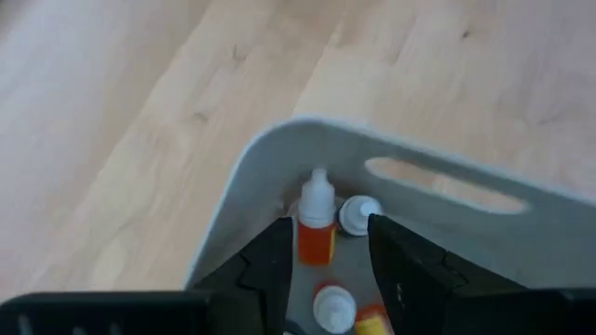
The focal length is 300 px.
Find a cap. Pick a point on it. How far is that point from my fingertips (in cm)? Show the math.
Where the fingertips would meet: pixel (328, 223), depth: about 11.0 cm
Cap: pixel (360, 206), depth: about 14.7 cm
Forward = object depth - fingertip depth = 14.7 - 11.0 = 3.7 cm
Right of the fingertips: about 1.9 cm
Down from the fingertips: about -0.2 cm
Distance = sqrt(forward^2 + right^2 + down^2) = sqrt(3.7^2 + 1.9^2 + (-0.2)^2) = 4.2 cm
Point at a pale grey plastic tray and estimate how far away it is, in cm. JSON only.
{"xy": [533, 245], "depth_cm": 13.5}
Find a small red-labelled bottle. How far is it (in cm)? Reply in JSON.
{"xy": [318, 198], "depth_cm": 13.4}
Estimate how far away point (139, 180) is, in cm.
18.5
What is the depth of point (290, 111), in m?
0.194
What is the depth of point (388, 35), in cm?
20.9
